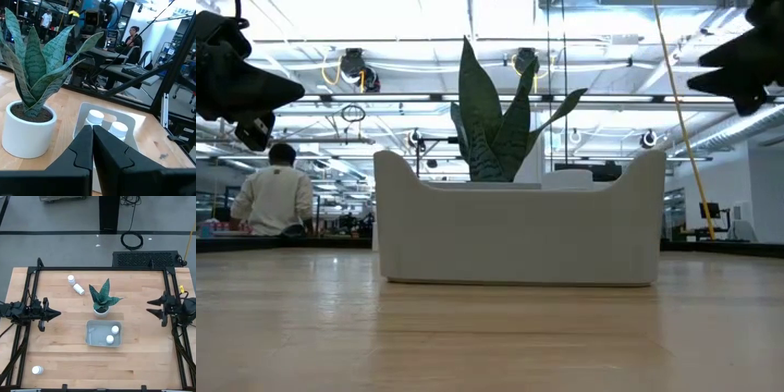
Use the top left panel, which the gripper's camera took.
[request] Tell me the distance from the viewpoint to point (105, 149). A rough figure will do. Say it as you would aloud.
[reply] eight centimetres
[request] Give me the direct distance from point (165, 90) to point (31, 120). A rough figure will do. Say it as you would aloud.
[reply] sixty-three centimetres
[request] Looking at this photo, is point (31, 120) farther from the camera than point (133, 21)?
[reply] no
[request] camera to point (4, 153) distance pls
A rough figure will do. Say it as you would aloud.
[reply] thirty centimetres
